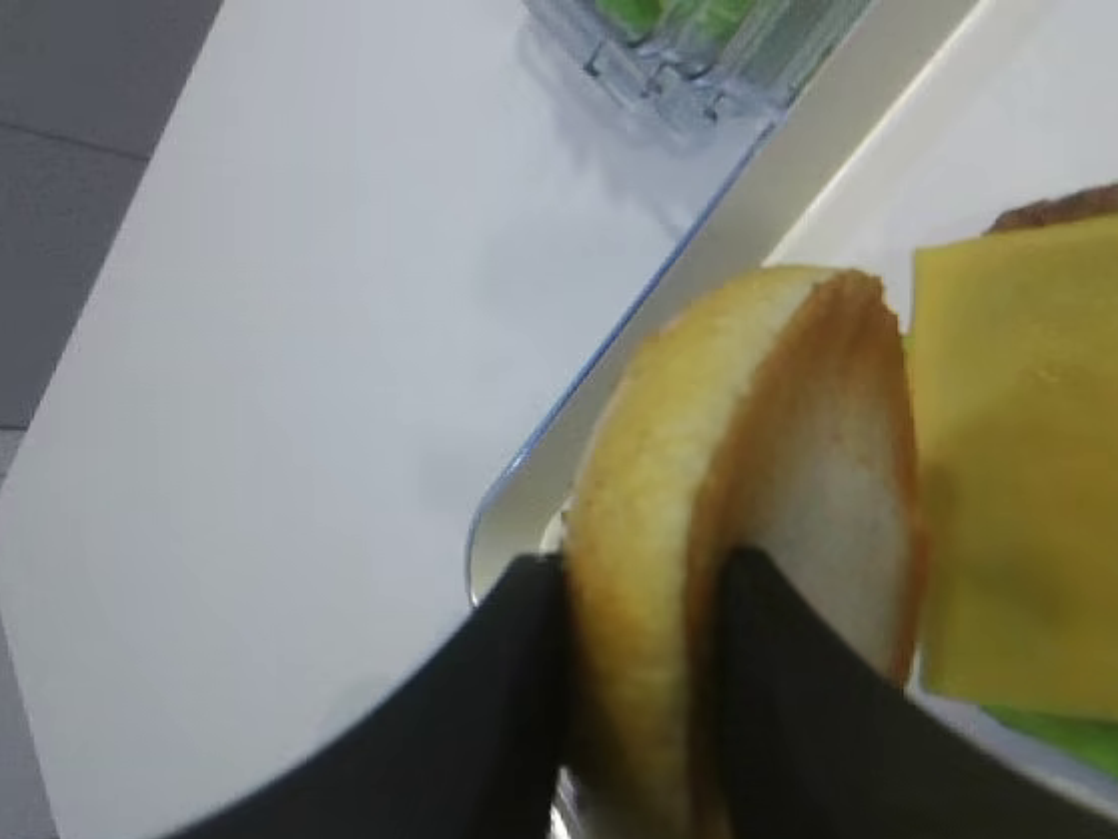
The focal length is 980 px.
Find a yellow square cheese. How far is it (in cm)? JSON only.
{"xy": [1092, 351], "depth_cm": 18.0}
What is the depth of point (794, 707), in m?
0.081
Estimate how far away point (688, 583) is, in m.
0.105
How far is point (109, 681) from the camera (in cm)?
55.3
